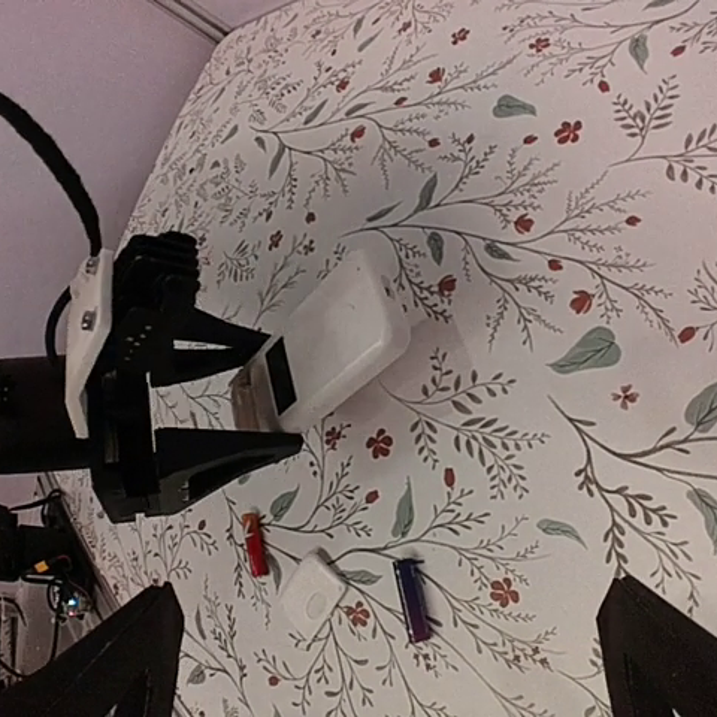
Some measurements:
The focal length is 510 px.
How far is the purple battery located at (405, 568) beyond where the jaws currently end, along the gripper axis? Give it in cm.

The approach-axis offset between the TCP and the purple battery located at (405, 568) is 10.8 centimetres.

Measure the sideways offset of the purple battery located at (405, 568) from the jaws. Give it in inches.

To line the gripper up with the purple battery located at (405, 568), it needs to move 0.4 inches to the right.

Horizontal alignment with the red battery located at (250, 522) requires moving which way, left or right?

To center on the red battery located at (250, 522), the arm must translate left.

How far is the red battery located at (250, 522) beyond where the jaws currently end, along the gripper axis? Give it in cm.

Along the gripper's pointing direction, the red battery located at (250, 522) lies ahead of the fingertips by 17.9 centimetres.

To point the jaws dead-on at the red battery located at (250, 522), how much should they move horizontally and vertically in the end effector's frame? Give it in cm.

To center the red battery located at (250, 522) on the tool axis, the gripper moves 8.7 centimetres to the left and 14.3 centimetres down.

